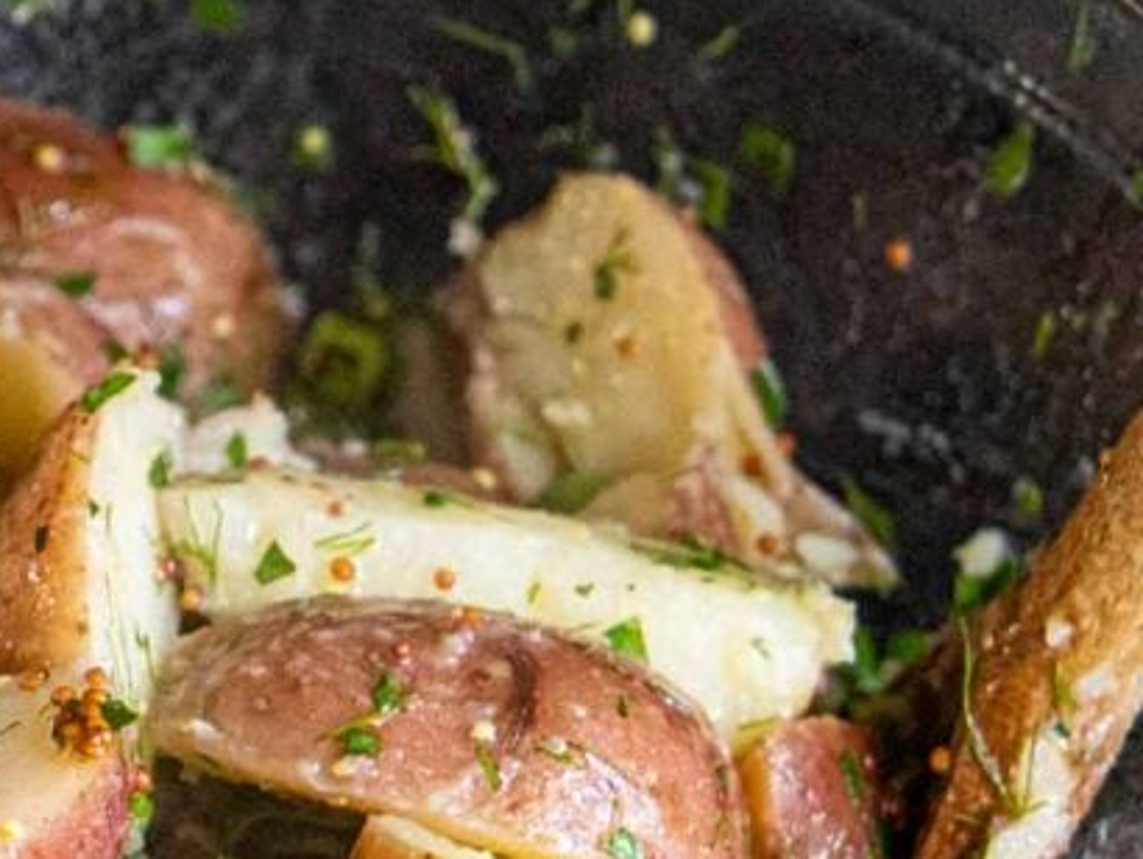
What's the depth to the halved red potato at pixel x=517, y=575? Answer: 52.9 cm
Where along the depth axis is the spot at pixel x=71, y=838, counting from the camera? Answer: 47.8 cm
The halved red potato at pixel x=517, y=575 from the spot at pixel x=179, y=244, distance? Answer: 8.4 cm
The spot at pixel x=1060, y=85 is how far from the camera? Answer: 57.1 cm
